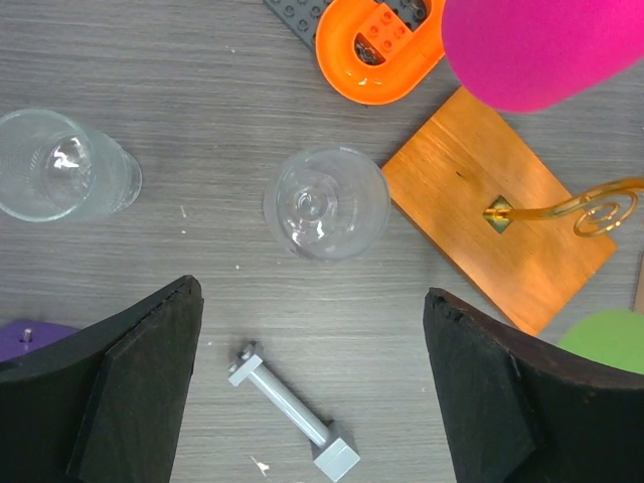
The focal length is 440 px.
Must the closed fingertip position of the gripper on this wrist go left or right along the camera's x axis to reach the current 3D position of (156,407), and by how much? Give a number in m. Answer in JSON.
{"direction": "left", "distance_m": 0.038}

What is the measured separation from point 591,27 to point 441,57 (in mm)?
231

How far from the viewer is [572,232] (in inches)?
15.61

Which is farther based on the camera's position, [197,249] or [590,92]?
[590,92]

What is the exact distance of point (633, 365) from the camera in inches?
7.60

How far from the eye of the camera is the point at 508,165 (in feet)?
1.269

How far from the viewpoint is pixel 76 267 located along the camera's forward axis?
0.373 meters

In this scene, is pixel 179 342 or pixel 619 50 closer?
pixel 179 342

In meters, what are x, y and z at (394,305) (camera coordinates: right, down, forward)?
(0.068, 0.060, 0.405)

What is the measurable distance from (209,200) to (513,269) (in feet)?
0.917

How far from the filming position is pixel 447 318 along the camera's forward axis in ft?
0.396

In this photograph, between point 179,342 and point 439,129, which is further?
point 439,129

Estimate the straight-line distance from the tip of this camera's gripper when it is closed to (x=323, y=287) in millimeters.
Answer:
249

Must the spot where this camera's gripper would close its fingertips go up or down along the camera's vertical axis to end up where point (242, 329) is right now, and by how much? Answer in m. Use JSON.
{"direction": "down", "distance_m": 0.061}

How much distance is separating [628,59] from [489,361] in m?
0.140

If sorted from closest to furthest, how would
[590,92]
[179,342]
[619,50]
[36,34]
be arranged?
[179,342] → [619,50] → [36,34] → [590,92]

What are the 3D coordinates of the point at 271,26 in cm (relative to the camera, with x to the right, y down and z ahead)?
(-4.4, -18.6, 37.6)

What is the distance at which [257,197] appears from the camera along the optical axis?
0.385 meters

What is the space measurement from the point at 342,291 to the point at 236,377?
0.119 m

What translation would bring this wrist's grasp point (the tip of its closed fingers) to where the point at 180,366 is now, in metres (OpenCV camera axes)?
(-0.038, 0.017, -0.024)

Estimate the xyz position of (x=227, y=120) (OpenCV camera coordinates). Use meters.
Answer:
(-0.082, -0.105, 0.378)

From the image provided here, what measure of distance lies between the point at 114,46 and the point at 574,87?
1.146 ft

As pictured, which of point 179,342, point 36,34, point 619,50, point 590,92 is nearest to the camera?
point 179,342

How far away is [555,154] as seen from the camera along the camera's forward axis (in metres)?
0.411

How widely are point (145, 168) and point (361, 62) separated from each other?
0.671 ft

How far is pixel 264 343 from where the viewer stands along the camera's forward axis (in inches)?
15.54

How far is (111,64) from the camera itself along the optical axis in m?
0.364
